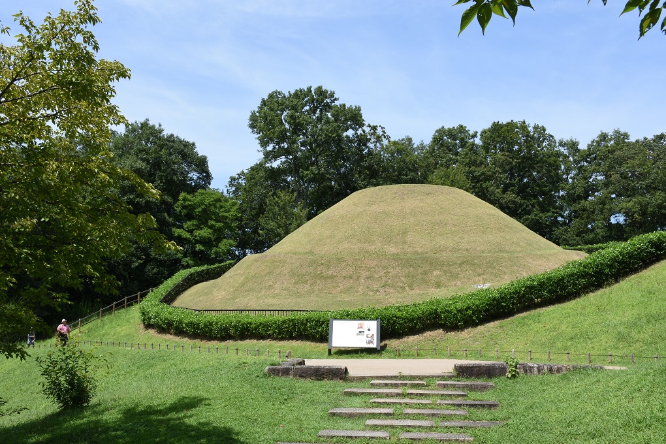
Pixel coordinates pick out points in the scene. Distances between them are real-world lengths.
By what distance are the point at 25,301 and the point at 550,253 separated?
36.9 m

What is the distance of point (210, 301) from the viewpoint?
37219mm

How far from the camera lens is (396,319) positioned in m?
26.3

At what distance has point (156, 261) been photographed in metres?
52.6

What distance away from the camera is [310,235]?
147 ft

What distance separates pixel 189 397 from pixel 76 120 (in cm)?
785

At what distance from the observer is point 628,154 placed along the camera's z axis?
60469 millimetres

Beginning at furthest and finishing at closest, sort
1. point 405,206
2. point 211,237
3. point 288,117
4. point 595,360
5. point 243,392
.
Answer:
point 288,117
point 211,237
point 405,206
point 595,360
point 243,392

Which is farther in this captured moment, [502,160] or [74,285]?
[502,160]

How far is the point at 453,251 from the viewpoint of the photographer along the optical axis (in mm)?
38812

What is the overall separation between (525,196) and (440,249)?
38.1m

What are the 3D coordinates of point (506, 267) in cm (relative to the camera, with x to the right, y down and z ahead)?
(1201, 314, 3591)

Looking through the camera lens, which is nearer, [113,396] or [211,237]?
[113,396]

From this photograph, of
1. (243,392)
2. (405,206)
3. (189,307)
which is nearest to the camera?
(243,392)

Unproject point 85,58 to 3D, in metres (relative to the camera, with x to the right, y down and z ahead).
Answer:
(-5.13, -3.38, 10.73)

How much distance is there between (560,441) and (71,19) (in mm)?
12844

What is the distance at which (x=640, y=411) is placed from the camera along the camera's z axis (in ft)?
32.9

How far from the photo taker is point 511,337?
78.0ft

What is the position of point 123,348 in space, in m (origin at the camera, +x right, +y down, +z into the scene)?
(-10.52, 6.37, 25.98)

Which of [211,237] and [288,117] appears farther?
[288,117]

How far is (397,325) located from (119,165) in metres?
37.2

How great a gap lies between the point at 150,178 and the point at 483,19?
55.4m

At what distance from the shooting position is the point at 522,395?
546 inches
